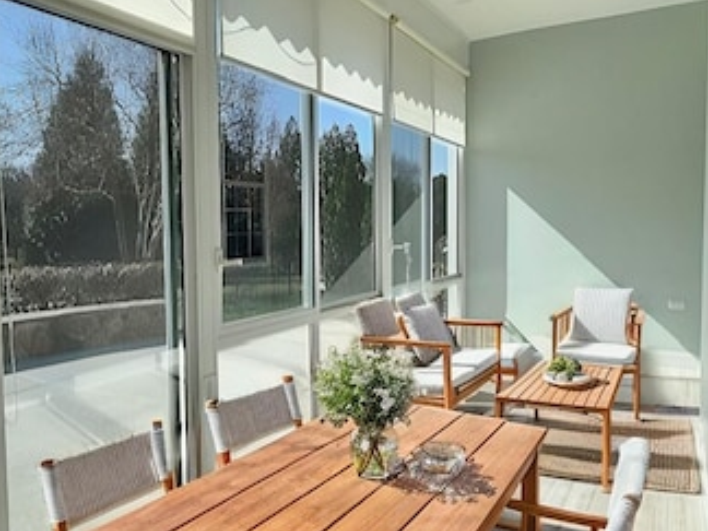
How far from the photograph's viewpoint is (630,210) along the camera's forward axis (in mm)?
5429

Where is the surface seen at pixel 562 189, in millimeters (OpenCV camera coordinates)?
(1924, -715, 5690)

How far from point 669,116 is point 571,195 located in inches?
40.0

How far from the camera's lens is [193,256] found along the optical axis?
279 centimetres

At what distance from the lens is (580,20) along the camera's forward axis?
18.0 ft

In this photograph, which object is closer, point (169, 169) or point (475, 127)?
point (169, 169)

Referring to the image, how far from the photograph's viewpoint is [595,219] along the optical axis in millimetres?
5567

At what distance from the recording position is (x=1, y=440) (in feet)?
6.69

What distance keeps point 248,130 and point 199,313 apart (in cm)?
101

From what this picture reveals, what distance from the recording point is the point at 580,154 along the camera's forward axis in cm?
561

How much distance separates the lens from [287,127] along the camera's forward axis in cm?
353

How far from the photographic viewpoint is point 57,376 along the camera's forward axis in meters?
2.30

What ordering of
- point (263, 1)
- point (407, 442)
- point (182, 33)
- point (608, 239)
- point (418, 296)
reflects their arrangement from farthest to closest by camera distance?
point (608, 239)
point (418, 296)
point (263, 1)
point (182, 33)
point (407, 442)

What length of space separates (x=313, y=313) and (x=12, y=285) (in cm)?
187

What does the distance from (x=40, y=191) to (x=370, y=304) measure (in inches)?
92.7

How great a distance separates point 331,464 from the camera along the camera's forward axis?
1777 millimetres

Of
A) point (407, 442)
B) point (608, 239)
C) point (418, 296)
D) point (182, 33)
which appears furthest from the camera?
point (608, 239)

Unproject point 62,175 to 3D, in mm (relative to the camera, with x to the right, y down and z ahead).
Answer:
(-1104, -341, 2289)

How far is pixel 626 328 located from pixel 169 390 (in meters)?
3.64

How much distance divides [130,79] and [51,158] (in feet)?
1.71

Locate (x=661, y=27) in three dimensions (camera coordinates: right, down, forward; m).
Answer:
(2.62, -2.04, 5.25)

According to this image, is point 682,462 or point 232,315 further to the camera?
point 682,462
